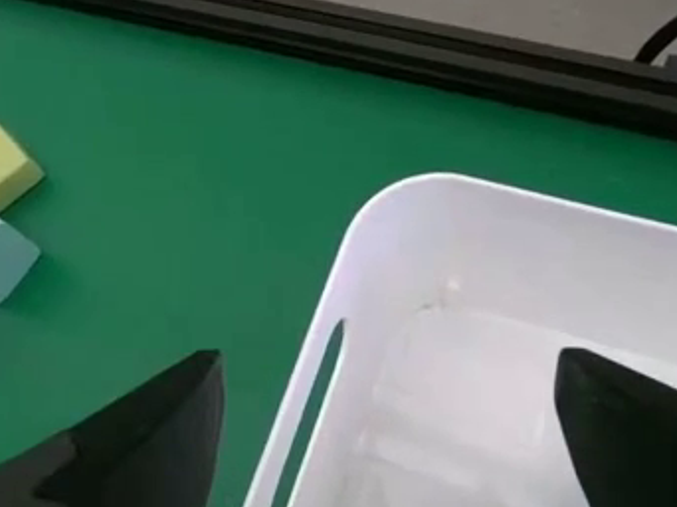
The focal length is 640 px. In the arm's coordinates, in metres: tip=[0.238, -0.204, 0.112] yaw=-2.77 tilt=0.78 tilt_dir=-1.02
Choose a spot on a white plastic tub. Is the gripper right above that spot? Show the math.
White plastic tub: pixel (638, 302)
Where the gripper would land: (417, 454)
Error right in the image ~ 0.067 m
Error up in the image ~ 0.037 m
Image right, in the arm's axes = (cos(yaw), sin(yaw)) = (cos(-2.77), sin(-2.77)) = (-0.932, -0.363)
Image up, in the arm's axes = (-sin(yaw), cos(yaw)) = (0.363, -0.932)
Move = error right * image right + error up * image up = 0.067 * (-0.932, -0.363) + 0.037 * (0.363, -0.932) = (-0.049, -0.059) m
Target = tip + move = (0.238, -0.204) + (-0.049, -0.059) = (0.189, -0.263) m
Distance to move = sqrt((-0.049)**2 + (-0.059)**2) = 0.077 m
Lined up (within 0.02 m)? 0.077 >= 0.02, so no
